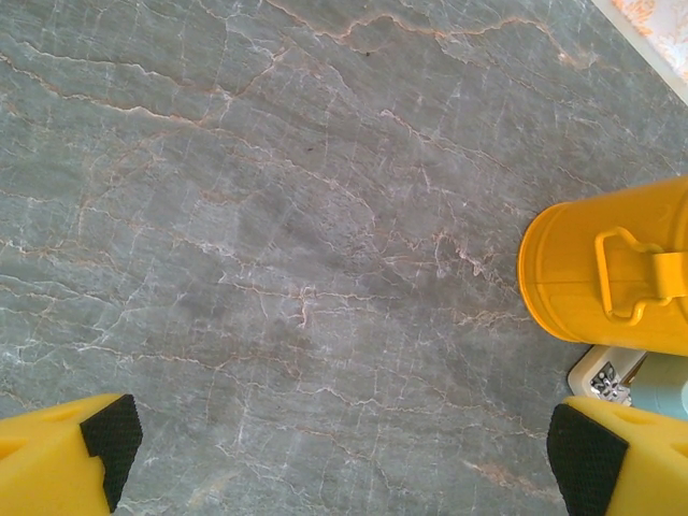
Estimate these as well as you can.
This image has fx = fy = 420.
Estimate the depth separation of the surface at 653,51 relative to the yellow pencil cup at 607,269. Reply in plain English. -> The surface at 653,51 is 12.9 cm farther back.
Distance from the yellow pencil cup at 607,269 to the surface at 548,73? Reply in plain English. -> ~15.9 cm
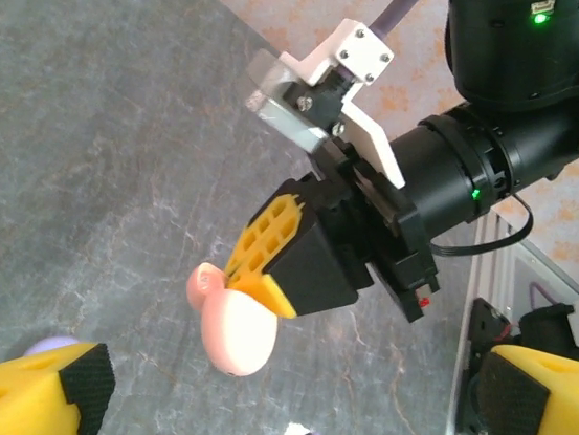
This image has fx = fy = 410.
Distance from the surface at 340,203 to the surface at 543,86? Reply in plain English. -> ~9.9 cm
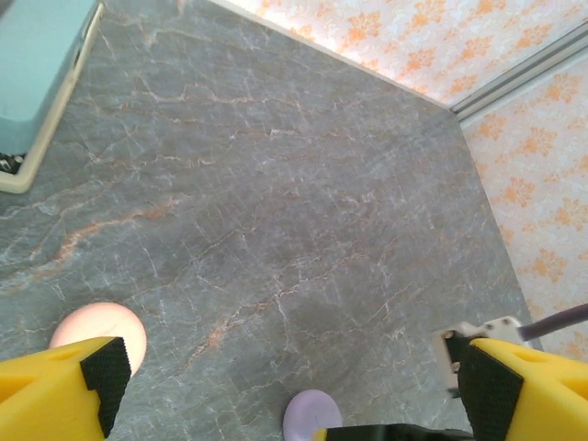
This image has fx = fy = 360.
Distance from the surface at 40,68 to the surface at 333,19? Reply in plain English. -> ~40.3 cm
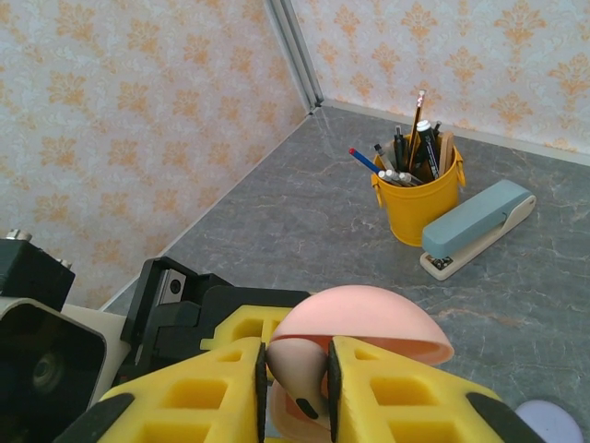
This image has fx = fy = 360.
Distance from the charging case at 359,318 to the surface at 450,285? Reply in plain English. -> ~37.9 cm
